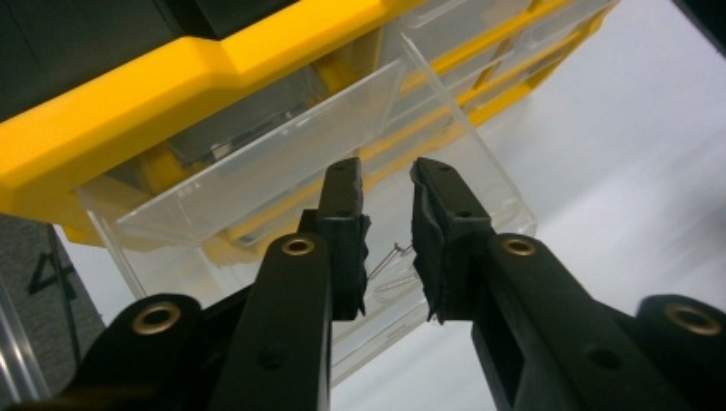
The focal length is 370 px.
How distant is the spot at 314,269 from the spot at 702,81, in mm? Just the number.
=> 637
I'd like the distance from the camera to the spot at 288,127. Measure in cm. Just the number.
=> 12.6
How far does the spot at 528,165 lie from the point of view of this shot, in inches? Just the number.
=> 17.5
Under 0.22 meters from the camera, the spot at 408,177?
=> no
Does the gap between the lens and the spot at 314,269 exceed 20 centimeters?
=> no
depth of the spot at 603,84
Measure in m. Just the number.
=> 0.475
